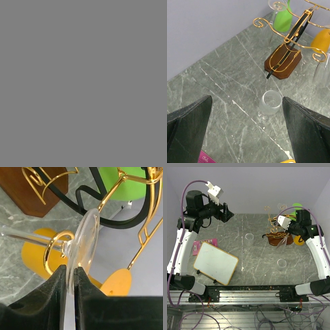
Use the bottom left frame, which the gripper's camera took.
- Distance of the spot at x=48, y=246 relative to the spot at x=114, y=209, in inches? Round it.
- 20 in
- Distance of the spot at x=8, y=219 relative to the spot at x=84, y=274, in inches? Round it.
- 13 in
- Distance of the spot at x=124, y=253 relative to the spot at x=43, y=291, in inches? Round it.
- 19 in
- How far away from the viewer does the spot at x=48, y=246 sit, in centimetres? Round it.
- 15 cm
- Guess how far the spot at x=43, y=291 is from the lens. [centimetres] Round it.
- 9 cm
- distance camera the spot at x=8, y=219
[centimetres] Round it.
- 40 cm
